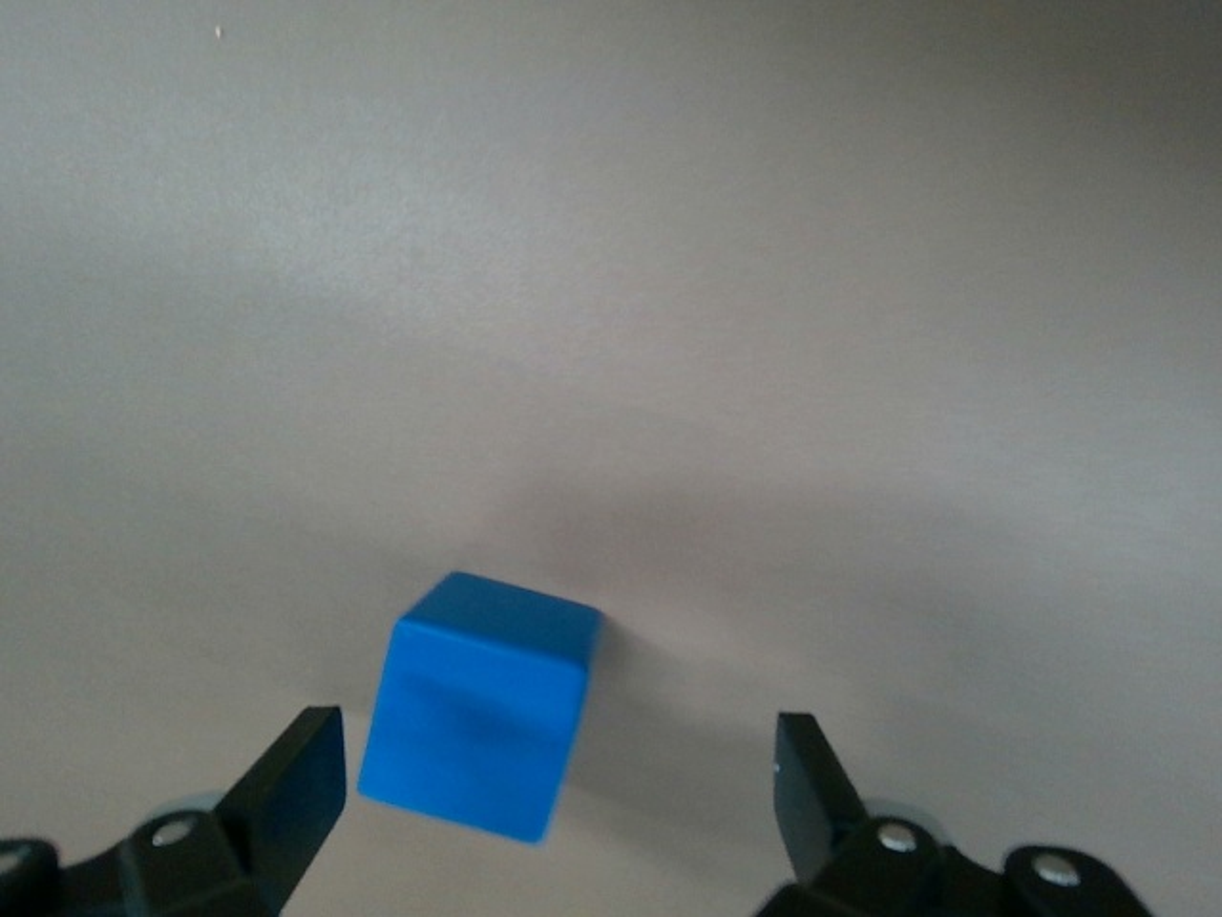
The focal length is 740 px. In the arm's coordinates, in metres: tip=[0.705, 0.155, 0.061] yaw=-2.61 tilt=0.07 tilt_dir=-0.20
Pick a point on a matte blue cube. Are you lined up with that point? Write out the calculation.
Matte blue cube: pixel (485, 673)
Going straight down, the gripper lands at: (573, 707)
Gap right in the image ≈ -0.021 m
Gap up in the image ≈ 0.009 m
Image right, in the arm's axes = (cos(yaw), sin(yaw)) = (cos(-2.61), sin(-2.61)) = (-0.862, -0.507)
Image up, in the arm's axes = (-sin(yaw), cos(yaw)) = (0.507, -0.862)
Move = gap right * image right + gap up * image up = -0.021 * (-0.862, -0.507) + 0.009 * (0.507, -0.862) = (0.023, 0.003) m
Goal = tip + move = (0.705, 0.155) + (0.023, 0.003) = (0.728, 0.158) m
Length of the move = sqrt(0.023^2 + 0.003^2) = 0.023 m
Lined up (within 0.02 m)? 0.023 >= 0.02, so no
